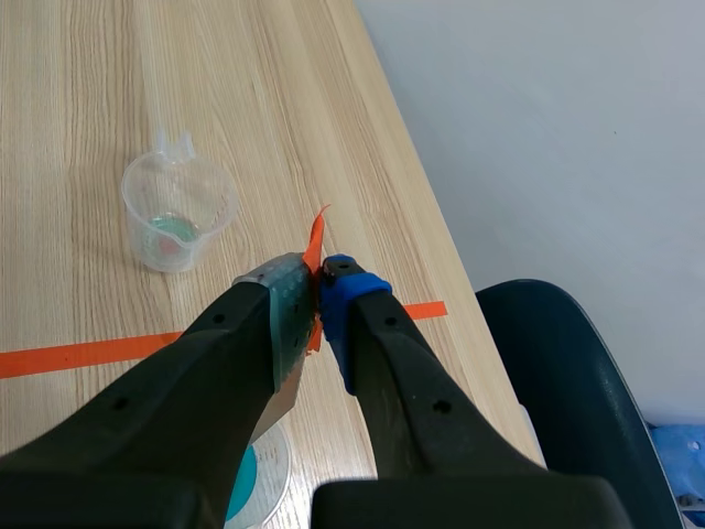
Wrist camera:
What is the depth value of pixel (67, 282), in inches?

14.7 inches

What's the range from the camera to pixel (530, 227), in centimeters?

112.5 centimeters

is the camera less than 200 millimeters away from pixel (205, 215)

nope

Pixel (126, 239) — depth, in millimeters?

415 millimeters

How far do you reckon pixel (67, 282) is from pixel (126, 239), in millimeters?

65 millimeters

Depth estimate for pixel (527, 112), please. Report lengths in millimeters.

903 millimeters

